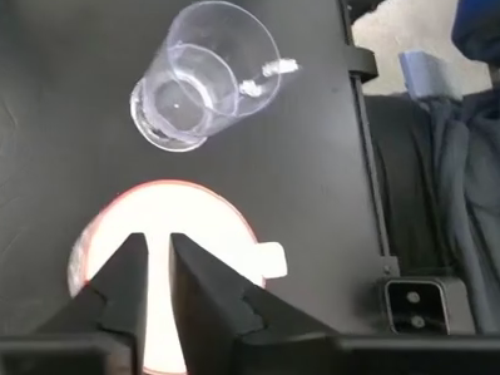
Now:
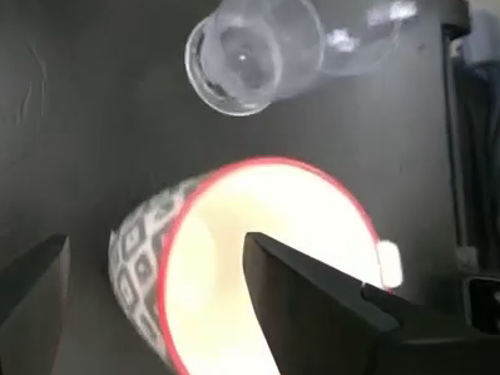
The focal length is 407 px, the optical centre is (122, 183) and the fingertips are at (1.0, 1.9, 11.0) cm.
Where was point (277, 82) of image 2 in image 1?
[206, 123]
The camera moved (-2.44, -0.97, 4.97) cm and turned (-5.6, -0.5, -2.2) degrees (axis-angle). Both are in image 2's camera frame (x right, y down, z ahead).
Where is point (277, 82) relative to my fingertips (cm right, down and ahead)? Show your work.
Same point in image 1: (206, 123)
Lens distortion: small
Without the rotation = (206, 123) rotated by (5.6, 0.5, 2.2) degrees = (214, 85)
Shift in x = 214 - 277 = -63 px
Pixels from centre = 214 - 122 = 92 px
Depth = (focal length * move right - pixels from centre * move ahead) / shift = (407 * (-2.44) - 92 * 4.97) / (-63) = (-993.08 - 457.24) / (-63) = -1450.32 / (-63) = 23.0 cm
Right of the camera = (x - centre x) * depth / focal length = (277 - 122) * 23.0 / 407 = 8.8 cm
Down from the camera = (y - centre y) * depth / focal length = (82 - 183) * 23.0 / 407 = -5.7 cm
From the fingertips = (right, down, depth) - fingertips = (8.8, -5.7, 23.0) - (1.0, 1.9, 11.0) = (7.8, -7.6, 12.0) cm
Is that point where the fingertips would close? no
